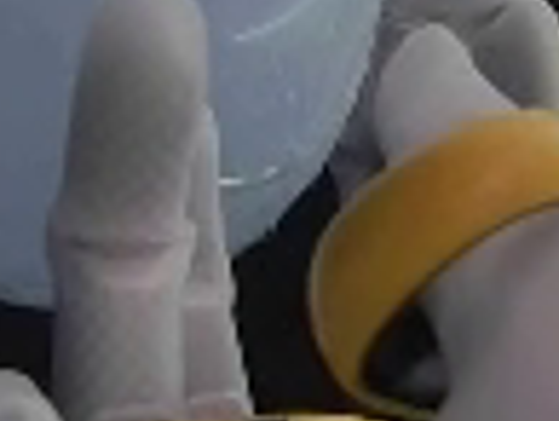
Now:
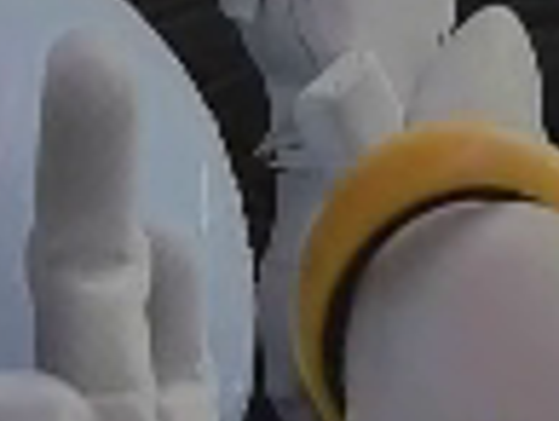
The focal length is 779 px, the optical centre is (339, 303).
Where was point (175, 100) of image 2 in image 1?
out of view
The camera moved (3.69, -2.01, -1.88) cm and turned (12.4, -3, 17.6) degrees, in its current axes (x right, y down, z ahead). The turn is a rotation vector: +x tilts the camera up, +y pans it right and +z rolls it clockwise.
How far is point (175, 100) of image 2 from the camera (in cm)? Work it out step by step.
Same point in image 1: out of view, so can't triangulate
Estimated depth ≈ 21.4 cm
